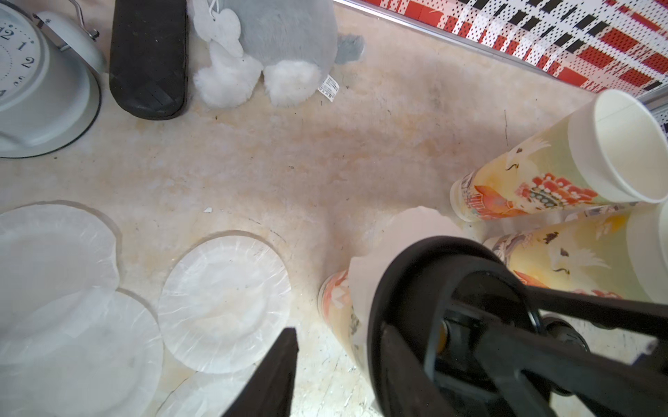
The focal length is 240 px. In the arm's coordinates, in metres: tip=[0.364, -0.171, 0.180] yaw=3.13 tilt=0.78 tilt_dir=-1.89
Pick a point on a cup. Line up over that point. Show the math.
Cup: at (597, 160)
Where the gripper would land: (292, 300)
Error right in the image ≈ 0.200 m
Error up in the image ≈ 0.099 m
Image right, in the arm's axes = (cos(yaw), sin(yaw)) = (cos(3.13), sin(3.13)) = (-1.000, 0.012)
Image up, in the arm's axes = (-sin(yaw), cos(yaw)) = (-0.012, -1.000)
Move = error right × image right + error up × image up = 0.200 × (-1.000, 0.012) + 0.099 × (-0.012, -1.000) = (-0.201, -0.097) m
Goal = tip + move = (0.364, -0.171) + (-0.201, -0.097) = (0.163, -0.268) m
Distance to move = √((-0.201)² + (-0.097)²) = 0.223 m
Lined up before moving (within 0.02 m)? 0.223 ≥ 0.02, so no
